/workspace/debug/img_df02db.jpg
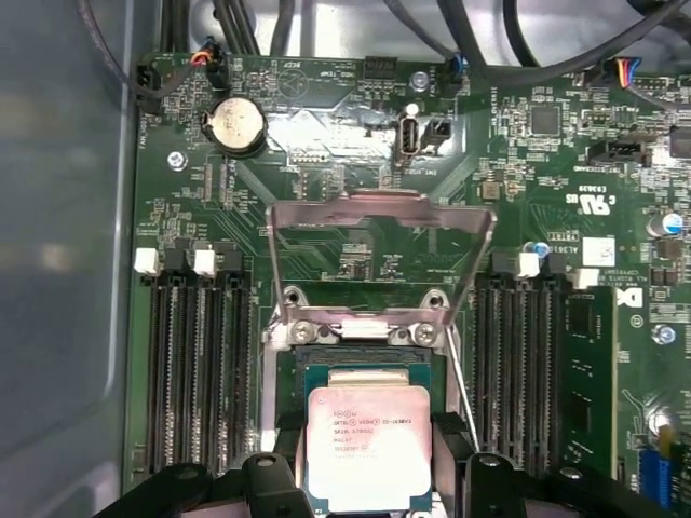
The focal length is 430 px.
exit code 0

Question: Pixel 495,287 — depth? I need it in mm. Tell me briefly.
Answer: Approximately 166 mm.

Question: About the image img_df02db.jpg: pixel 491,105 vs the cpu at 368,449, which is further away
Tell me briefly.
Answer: The farther one is pixel 491,105.

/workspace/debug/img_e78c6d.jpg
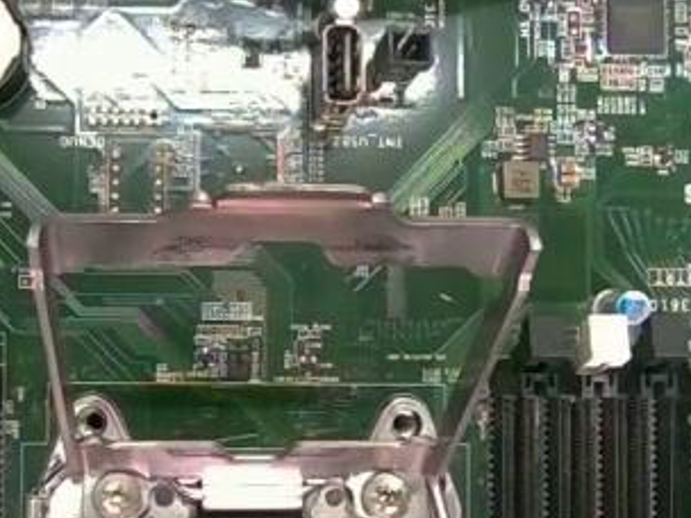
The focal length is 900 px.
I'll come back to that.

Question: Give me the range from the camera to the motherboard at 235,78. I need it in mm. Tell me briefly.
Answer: Close to 167 mm.

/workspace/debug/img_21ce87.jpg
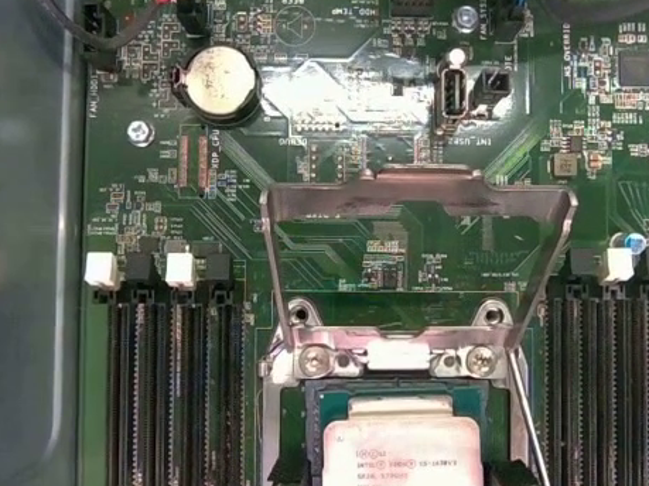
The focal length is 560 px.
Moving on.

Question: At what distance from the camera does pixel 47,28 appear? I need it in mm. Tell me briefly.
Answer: Its depth is about 154 mm.

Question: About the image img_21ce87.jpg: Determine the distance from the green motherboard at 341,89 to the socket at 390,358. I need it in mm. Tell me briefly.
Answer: Straight line: 80 mm.

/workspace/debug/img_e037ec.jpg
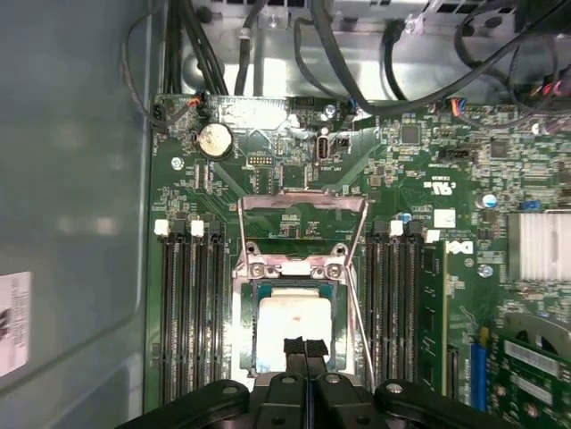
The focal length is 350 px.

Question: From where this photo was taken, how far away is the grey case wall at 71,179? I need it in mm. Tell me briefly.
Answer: Roughly 138 mm from the viewpoint.

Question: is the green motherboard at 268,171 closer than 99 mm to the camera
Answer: no

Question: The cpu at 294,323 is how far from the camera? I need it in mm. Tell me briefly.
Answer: It's roughly 211 mm from the lens.

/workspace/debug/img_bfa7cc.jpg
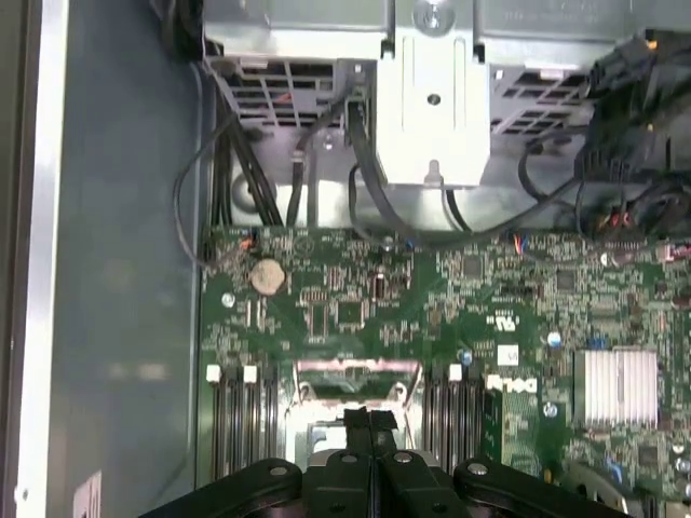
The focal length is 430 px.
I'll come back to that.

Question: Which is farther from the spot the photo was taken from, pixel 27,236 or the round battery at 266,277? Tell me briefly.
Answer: That's the round battery at 266,277.

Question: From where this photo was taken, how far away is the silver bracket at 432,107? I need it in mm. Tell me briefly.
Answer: 181 mm, roughly.

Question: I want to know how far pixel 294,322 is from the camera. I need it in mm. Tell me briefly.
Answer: Pixel 294,322 sits about 258 mm away.

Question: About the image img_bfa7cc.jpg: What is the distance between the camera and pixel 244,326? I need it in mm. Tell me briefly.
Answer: 257 mm or so.

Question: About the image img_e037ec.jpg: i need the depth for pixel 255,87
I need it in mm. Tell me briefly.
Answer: Approximately 239 mm.

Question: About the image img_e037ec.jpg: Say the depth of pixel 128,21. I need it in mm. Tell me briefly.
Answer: Somewhere near 187 mm.

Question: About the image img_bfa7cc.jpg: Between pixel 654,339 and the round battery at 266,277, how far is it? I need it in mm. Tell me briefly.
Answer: Roughly 244 mm in a straight line.

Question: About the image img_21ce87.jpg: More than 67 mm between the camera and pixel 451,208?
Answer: yes

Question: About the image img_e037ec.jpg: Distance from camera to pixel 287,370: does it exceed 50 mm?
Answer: yes

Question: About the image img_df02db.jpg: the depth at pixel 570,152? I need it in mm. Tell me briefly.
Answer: Around 174 mm.

